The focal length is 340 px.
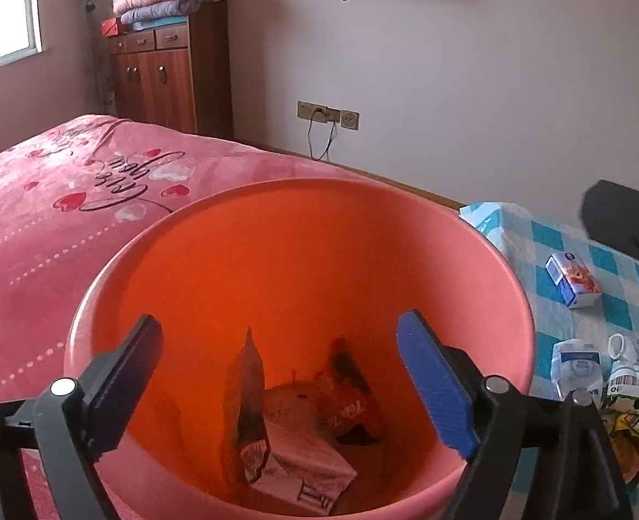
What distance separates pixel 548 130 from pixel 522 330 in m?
1.425

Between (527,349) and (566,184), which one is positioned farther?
(566,184)

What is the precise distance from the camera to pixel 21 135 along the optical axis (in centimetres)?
144.4

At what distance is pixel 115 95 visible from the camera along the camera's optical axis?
1840 millimetres

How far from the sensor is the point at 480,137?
4.215ft

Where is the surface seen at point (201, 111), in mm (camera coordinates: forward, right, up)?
(1647, -642, 817)

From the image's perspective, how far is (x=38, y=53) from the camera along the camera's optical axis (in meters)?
1.294

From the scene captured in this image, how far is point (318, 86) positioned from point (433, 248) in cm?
155.6

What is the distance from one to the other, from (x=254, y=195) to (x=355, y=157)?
1.531 m

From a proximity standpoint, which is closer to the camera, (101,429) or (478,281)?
(101,429)

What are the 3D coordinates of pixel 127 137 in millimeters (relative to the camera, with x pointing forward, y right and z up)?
(878, -599, 378)

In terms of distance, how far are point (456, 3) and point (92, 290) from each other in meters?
1.497

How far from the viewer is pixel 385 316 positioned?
0.802 ft

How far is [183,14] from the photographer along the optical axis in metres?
1.214

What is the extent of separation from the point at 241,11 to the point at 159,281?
185.4 cm

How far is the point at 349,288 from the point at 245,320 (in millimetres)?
80

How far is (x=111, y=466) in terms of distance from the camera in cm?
7.4

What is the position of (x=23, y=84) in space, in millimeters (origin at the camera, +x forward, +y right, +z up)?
(1306, -1904, 1109)

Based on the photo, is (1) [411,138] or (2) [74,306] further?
(1) [411,138]

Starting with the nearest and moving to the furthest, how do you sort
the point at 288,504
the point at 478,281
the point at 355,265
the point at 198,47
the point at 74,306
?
the point at 288,504 → the point at 478,281 → the point at 355,265 → the point at 74,306 → the point at 198,47

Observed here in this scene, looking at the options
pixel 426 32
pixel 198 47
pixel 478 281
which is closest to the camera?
pixel 478 281

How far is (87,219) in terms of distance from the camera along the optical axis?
1.763 ft

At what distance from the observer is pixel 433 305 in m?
0.213
